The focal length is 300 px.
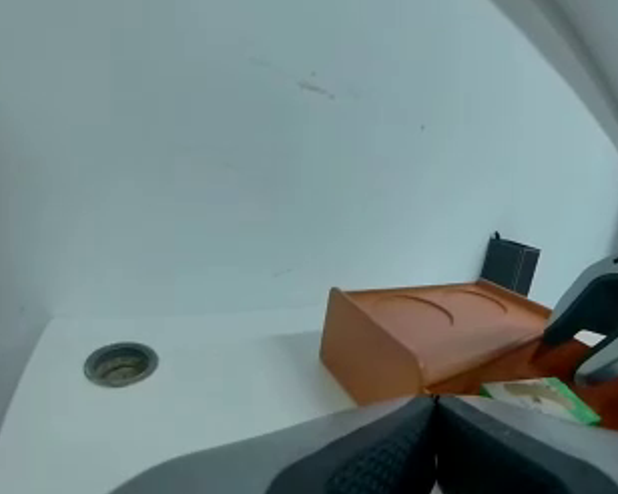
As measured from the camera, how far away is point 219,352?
0.319 meters

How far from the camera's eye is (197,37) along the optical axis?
11.84 inches

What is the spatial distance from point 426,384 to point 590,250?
51.89 inches

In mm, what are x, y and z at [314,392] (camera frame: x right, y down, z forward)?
(-2, 132, 270)

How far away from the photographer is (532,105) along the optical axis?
515 millimetres

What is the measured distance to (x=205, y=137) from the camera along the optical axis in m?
0.337

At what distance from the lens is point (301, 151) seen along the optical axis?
0.381 m

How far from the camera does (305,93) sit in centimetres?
35.9

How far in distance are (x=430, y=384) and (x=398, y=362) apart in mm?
30

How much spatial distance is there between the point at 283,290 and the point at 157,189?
0.194m

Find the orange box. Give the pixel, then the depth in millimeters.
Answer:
(390, 344), 216 millimeters

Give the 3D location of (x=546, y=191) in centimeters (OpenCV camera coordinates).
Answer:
(61.8, -16.0, 63.2)

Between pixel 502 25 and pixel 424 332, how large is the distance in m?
0.589

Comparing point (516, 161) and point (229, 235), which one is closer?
point (229, 235)

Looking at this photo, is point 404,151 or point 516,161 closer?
point 404,151

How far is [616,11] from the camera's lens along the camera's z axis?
1.129ft

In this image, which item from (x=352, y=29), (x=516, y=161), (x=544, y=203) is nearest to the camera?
(x=352, y=29)

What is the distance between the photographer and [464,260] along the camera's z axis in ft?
1.842
